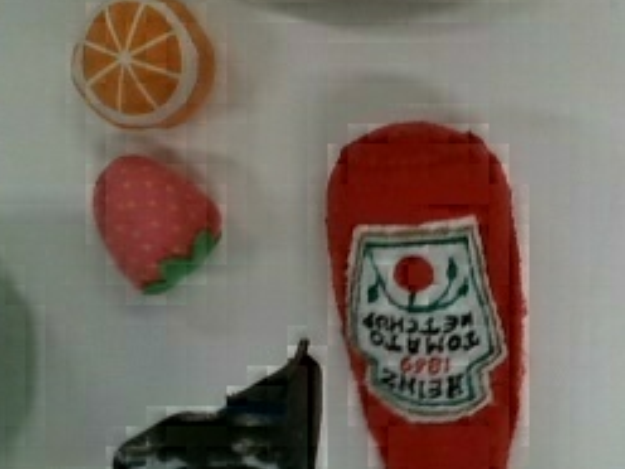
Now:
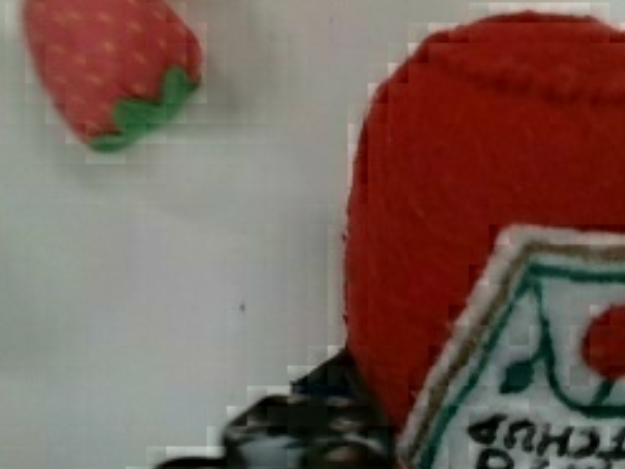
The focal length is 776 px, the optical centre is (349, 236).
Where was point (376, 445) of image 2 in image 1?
on the gripper
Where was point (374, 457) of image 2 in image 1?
on the gripper
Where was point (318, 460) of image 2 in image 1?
on the gripper
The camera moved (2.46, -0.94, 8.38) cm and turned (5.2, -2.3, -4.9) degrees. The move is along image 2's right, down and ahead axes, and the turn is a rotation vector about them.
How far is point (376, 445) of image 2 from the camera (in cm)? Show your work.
Same point in image 1: it moves with the camera, so can't triangulate
Depth ≈ 11.5 cm
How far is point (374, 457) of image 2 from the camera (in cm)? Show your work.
Same point in image 1: it moves with the camera, so can't triangulate
Depth ≈ 11.0 cm
